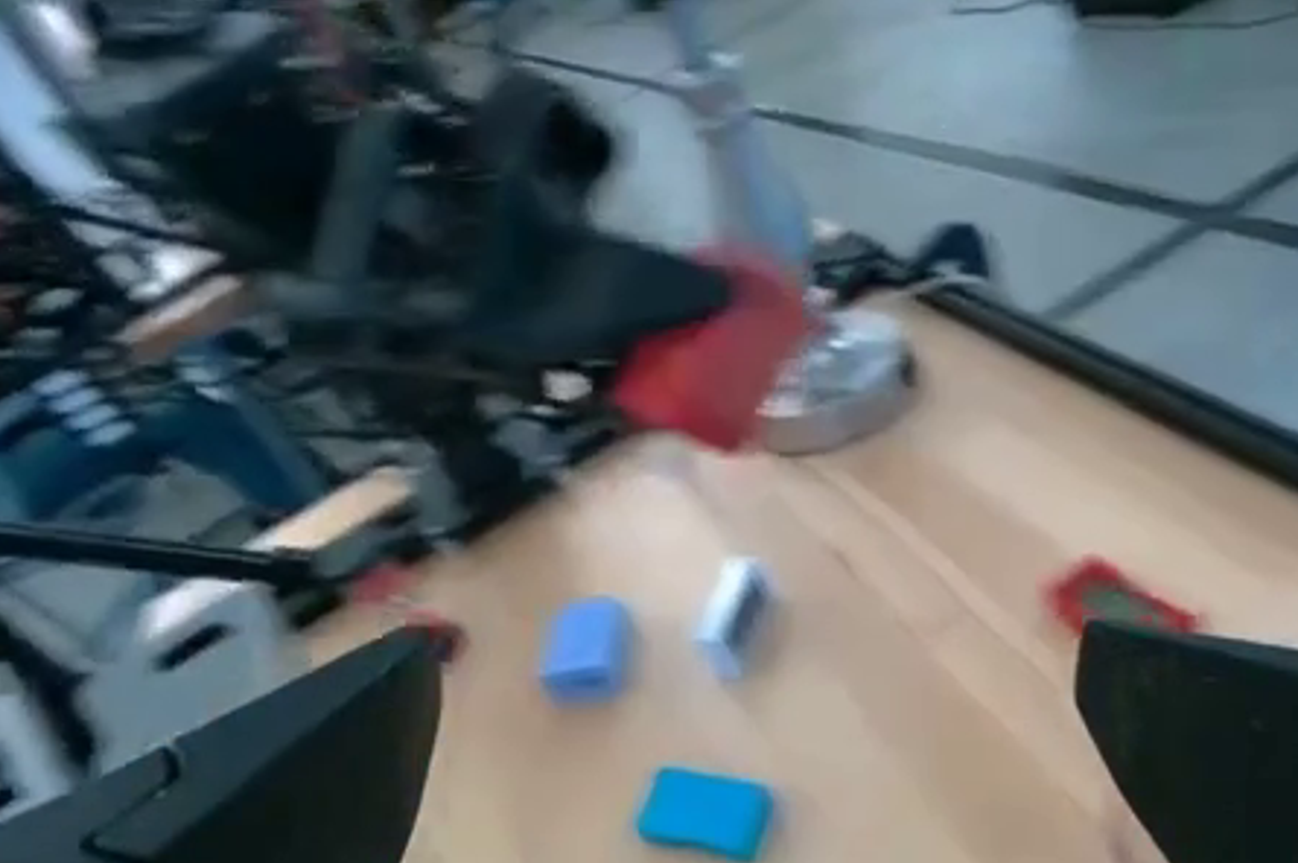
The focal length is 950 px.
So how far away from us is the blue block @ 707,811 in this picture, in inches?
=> 17.6in
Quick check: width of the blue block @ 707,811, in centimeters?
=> 3.4cm
